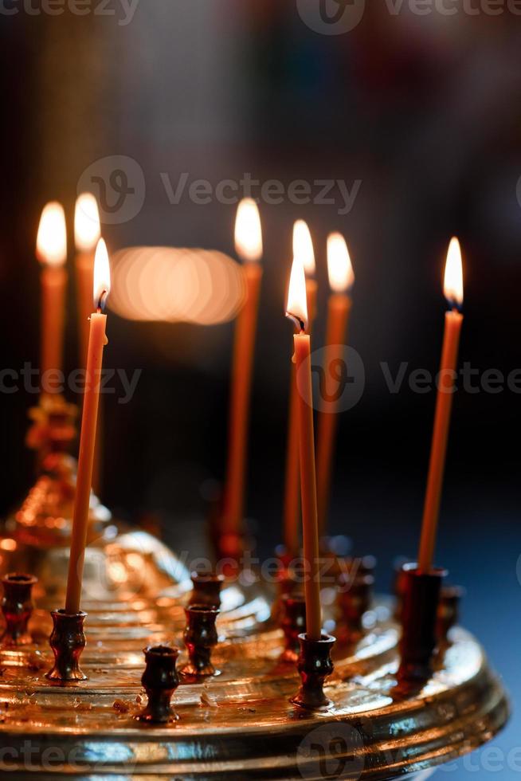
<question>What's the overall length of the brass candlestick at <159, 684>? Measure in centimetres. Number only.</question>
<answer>3.1</answer>
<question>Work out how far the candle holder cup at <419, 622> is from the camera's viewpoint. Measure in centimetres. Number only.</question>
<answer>75.2</answer>
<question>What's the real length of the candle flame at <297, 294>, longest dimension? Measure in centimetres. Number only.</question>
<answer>3.1</answer>
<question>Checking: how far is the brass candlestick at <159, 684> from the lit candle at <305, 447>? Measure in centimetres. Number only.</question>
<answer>11.2</answer>
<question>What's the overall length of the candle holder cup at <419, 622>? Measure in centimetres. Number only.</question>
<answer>5.0</answer>
